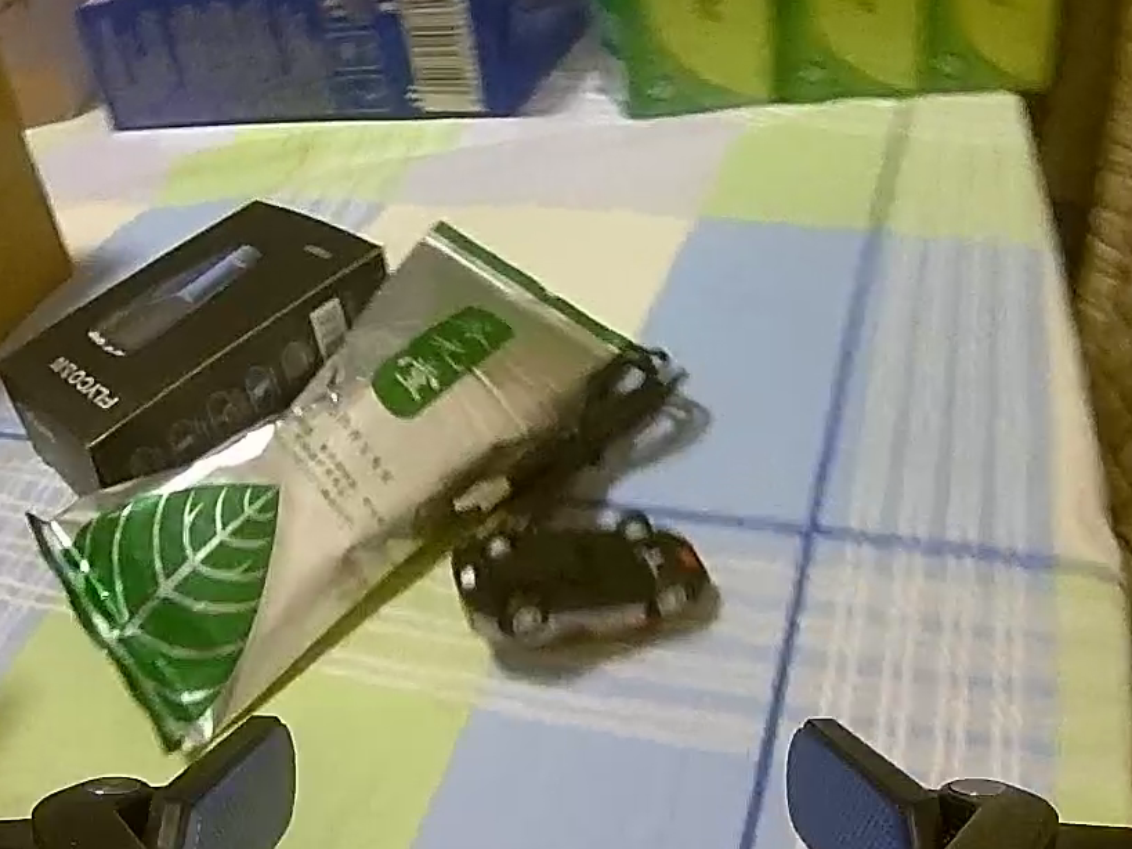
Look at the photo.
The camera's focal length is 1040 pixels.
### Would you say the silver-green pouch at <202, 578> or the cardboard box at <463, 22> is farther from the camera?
the cardboard box

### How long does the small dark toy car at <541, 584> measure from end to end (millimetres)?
64 mm

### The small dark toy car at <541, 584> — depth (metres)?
0.264 m

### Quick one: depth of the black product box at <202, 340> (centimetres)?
32.3 cm

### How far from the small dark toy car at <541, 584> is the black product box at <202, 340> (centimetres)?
14.5 cm

